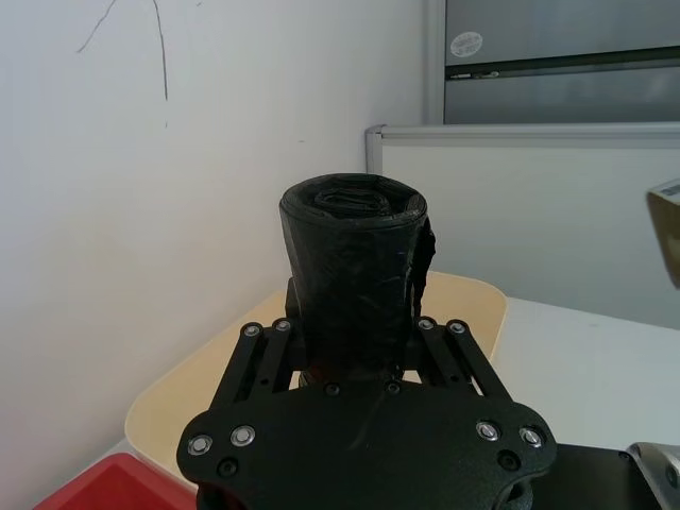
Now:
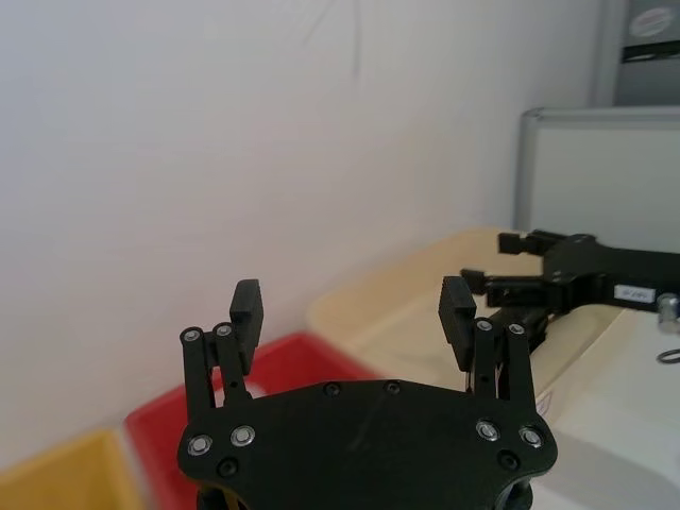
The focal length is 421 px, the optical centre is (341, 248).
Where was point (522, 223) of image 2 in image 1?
hidden
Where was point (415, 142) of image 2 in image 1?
[253, 171]
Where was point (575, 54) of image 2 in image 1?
[406, 71]
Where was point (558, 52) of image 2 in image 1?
[391, 69]
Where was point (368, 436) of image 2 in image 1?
on the gripper
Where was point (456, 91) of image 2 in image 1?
[293, 111]
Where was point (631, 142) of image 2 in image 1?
[466, 159]
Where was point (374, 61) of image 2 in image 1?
[188, 76]
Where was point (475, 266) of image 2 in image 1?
hidden
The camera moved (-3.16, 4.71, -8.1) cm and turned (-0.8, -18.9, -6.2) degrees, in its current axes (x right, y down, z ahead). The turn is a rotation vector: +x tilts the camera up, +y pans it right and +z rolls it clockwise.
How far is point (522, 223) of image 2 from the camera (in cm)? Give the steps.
Same point in image 1: hidden, so can't triangulate
Depth by eye ≈ 82.0 cm
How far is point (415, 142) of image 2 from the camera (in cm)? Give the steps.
Same point in image 1: (253, 171)
Lens distortion: small
Without the rotation = (253, 171) rotated by (0.8, 18.9, 6.2) degrees = (402, 164)
Parallax in y = 164 - 142 = 22 px
Pixels from centre = 164 - 248 = -84 px
Depth = (focal length * move down - pixels from centre * move ahead) / parallax = (421 * 4.71 - (-84) * (-8.1)) / 22 = (1982.91 - 680.4) / 22 = 1302.51 / 22 = 59.2 cm
